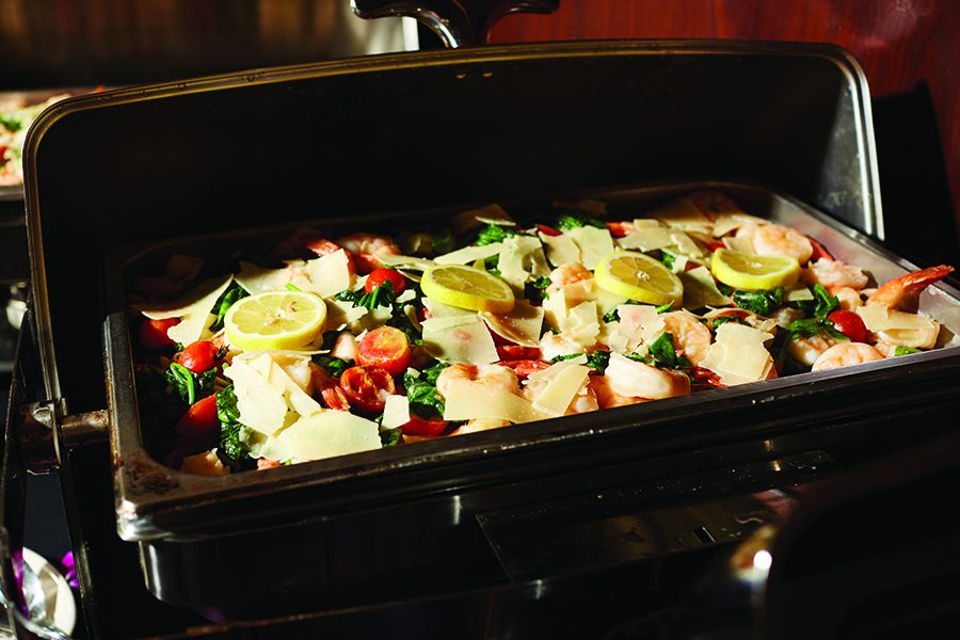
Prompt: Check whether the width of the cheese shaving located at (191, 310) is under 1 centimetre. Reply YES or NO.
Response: NO.

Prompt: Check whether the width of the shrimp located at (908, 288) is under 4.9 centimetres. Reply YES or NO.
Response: YES.

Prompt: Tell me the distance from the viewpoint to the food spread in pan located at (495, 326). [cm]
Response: 83.9

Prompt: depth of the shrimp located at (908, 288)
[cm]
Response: 86.1

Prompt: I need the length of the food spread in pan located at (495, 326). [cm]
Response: 48.1

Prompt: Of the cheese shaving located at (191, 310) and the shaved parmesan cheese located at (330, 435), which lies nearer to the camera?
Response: shaved parmesan cheese

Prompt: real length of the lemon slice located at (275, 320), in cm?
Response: 5.9

